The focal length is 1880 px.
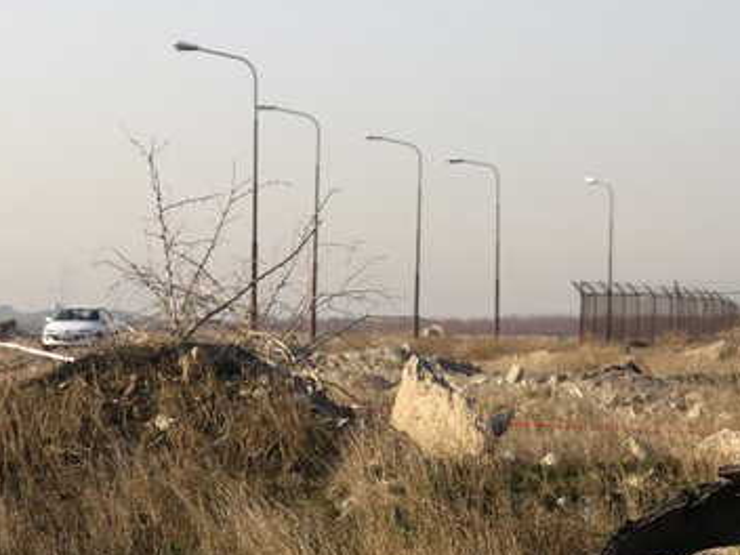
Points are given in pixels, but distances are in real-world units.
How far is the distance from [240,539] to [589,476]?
1.99m

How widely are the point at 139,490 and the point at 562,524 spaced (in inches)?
91.3

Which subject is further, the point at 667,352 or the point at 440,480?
the point at 667,352

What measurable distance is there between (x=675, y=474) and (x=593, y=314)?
155ft

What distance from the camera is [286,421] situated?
1119 centimetres

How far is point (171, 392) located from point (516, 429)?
2.37 meters

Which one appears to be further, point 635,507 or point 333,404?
point 333,404

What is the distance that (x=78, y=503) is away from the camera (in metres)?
10.1

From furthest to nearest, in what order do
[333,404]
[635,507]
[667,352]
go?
1. [667,352]
2. [333,404]
3. [635,507]

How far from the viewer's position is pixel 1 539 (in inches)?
375

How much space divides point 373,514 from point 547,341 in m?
40.9

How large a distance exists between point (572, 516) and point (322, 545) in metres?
1.31

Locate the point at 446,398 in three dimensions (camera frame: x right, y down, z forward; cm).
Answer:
(47, 74, 1148)

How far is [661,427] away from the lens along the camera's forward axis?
12.6m

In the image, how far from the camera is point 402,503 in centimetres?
984

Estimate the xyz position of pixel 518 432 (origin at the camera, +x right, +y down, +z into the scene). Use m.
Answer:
(0.97, 1.01, 12.19)

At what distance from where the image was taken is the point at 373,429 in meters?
11.3

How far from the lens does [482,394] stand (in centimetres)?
1627

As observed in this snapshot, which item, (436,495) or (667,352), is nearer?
(436,495)

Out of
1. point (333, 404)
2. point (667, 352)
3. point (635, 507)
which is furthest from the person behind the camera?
point (667, 352)

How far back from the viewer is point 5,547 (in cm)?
946

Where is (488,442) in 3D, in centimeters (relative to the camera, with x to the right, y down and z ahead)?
(70, 97, 1095)

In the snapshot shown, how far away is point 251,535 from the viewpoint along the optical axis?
31.0ft
